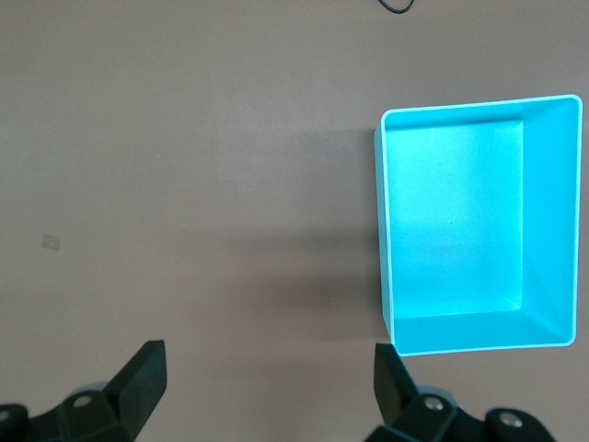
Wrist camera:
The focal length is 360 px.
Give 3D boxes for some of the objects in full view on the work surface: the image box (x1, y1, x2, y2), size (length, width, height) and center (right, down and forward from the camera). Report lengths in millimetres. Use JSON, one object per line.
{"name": "blue plastic bin", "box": [375, 95, 582, 355], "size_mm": [320, 242, 100], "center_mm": [237, 8, 497]}

